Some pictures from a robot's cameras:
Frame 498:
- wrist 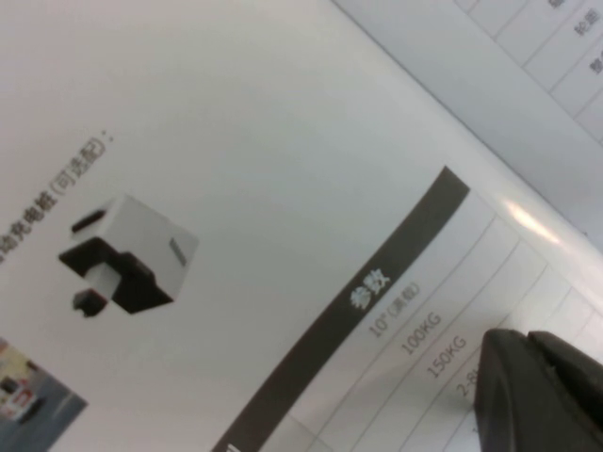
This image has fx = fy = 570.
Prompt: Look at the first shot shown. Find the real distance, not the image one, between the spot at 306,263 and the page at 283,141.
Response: ~2.6 cm

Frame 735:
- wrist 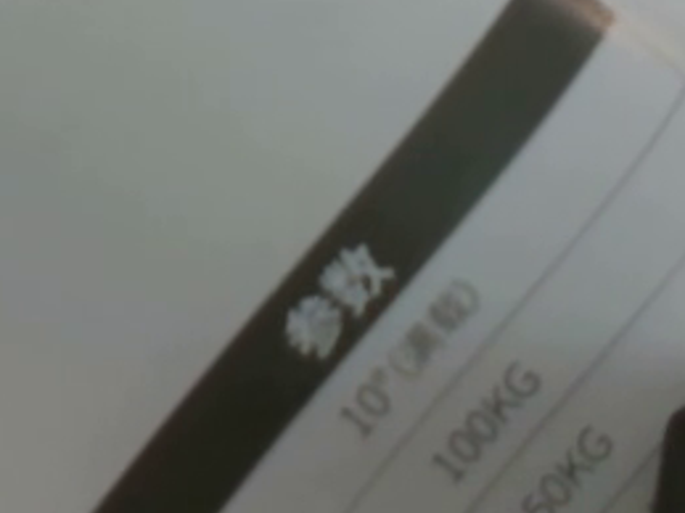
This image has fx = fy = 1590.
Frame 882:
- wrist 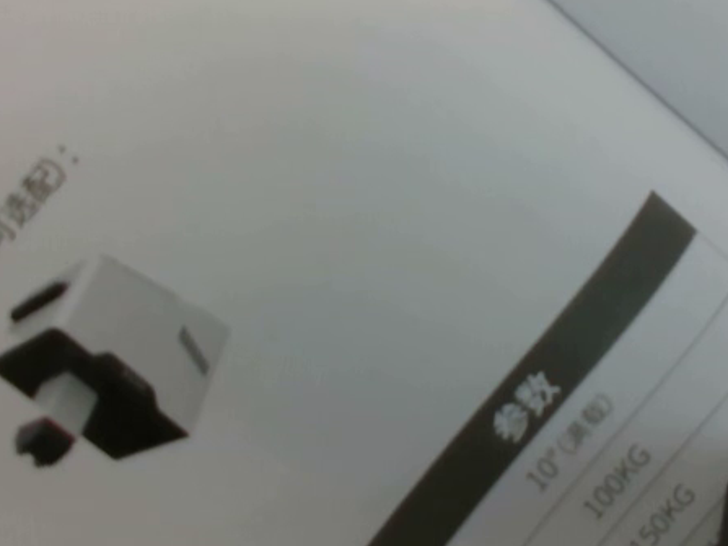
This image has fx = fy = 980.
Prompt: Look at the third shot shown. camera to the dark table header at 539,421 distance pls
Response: ~11.8 cm

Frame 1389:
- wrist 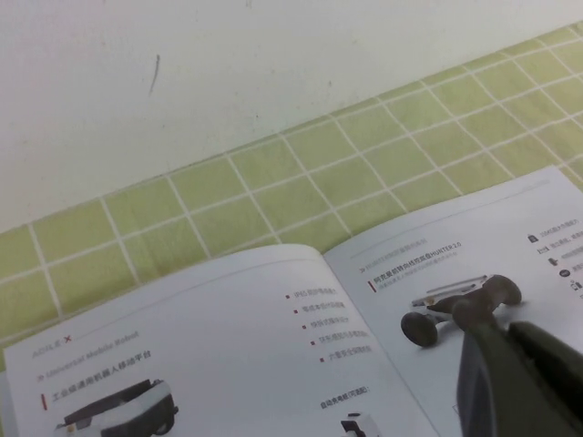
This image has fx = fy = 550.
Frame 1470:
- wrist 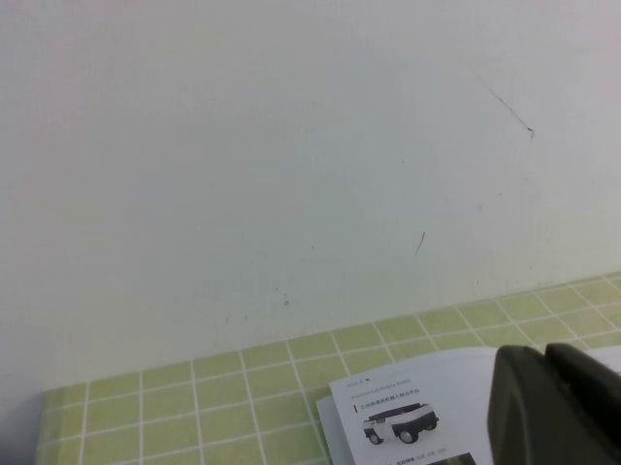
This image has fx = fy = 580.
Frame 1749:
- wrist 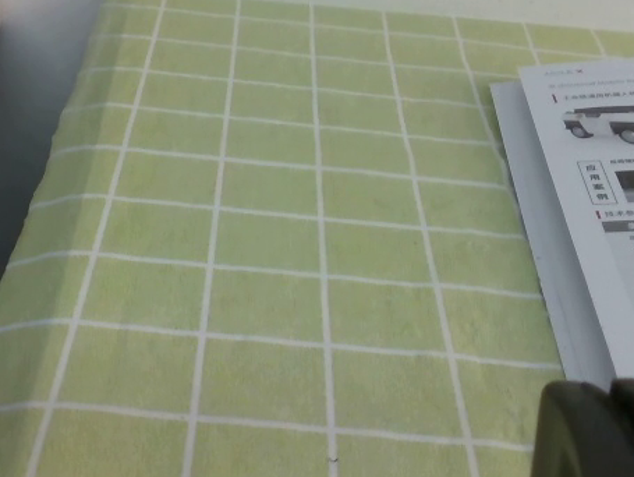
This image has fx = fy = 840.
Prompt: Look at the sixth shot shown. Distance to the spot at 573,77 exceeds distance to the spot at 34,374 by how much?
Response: ~19.6 cm

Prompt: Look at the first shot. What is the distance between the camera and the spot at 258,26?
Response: ~12.2 cm

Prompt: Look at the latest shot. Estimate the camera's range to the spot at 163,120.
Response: ~41.8 cm

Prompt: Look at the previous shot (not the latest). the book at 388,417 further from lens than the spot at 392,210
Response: No

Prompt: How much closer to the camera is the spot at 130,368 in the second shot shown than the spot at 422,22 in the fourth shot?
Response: 31.5 cm

